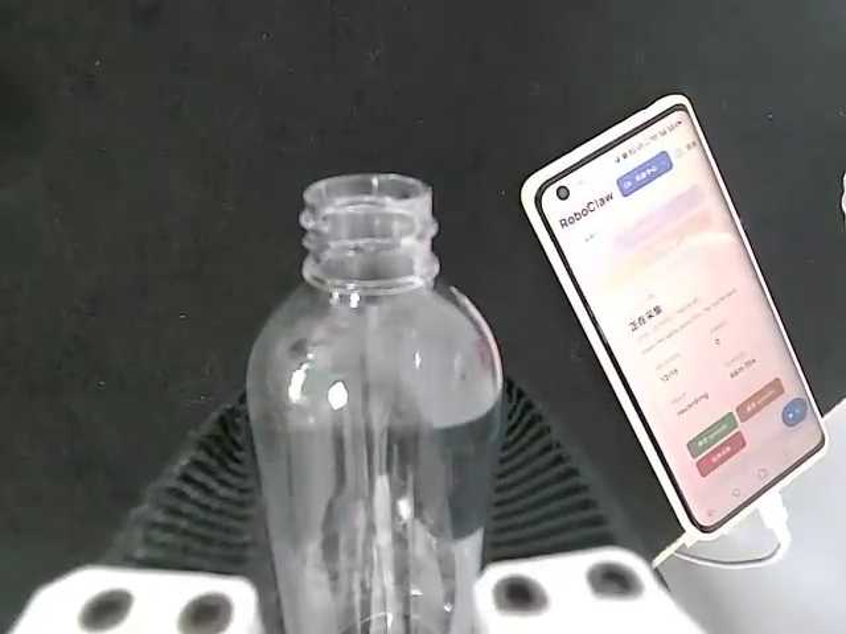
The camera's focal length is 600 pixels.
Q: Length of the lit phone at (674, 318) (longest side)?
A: Approximately 155 millimetres
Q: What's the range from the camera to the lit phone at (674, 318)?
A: Approximately 221 millimetres
